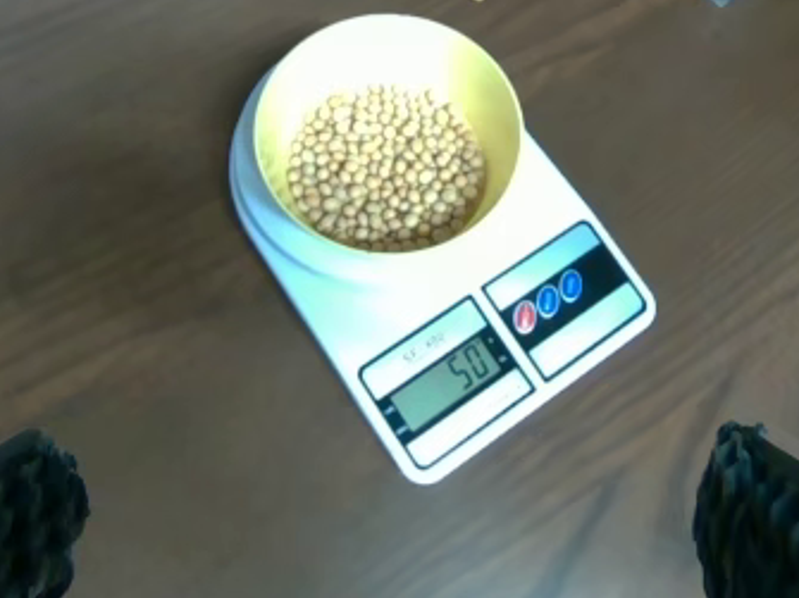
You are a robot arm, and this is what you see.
What is the separation between the fingertips and the white scale near (456, 346)? [inches] -> ~11.1 in
What is the separation between the fingertips and the pale yellow bowl near (399, 51)? [inches] -> ~12.0 in
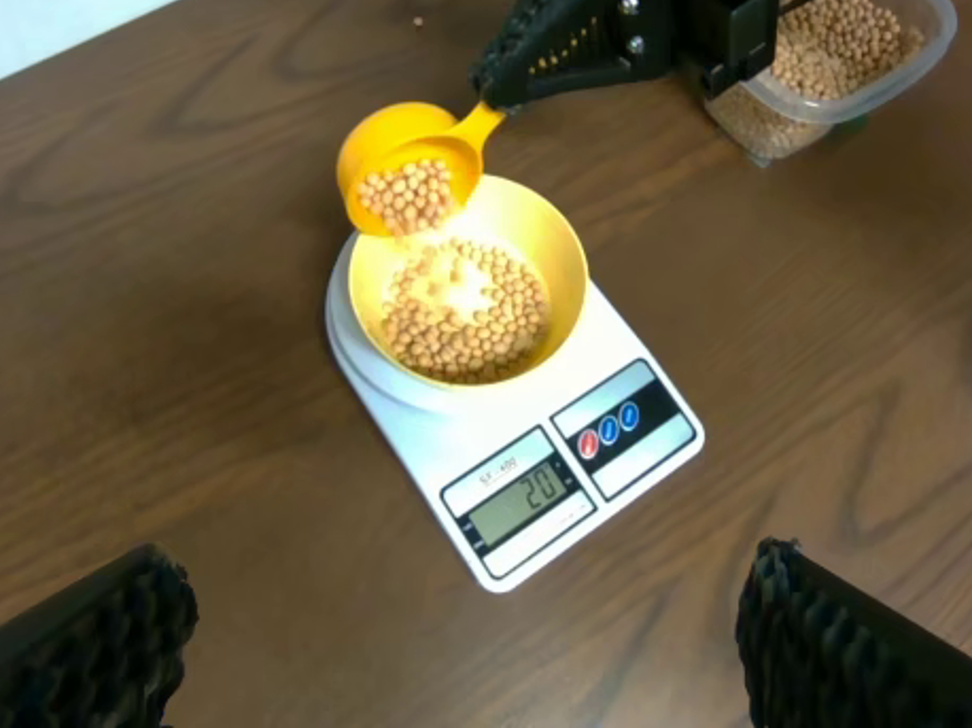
What is the separation between the fingertips and the white scale near (535, 453)? [inches] -> ~11.2 in
What is the separation between the fingertips and the pale yellow bowl near (506, 217)? [inches] -> ~11.9 in
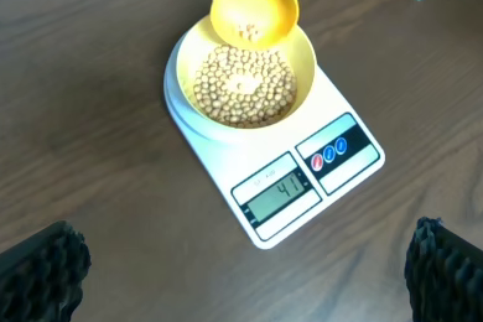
What is the separation between the fingertips and the white scale near (281, 177)? [inches] -> ~11.1 in
What is the separation between the fingertips and the pale yellow bowl near (202, 39)? [inches] -> ~11.6 in
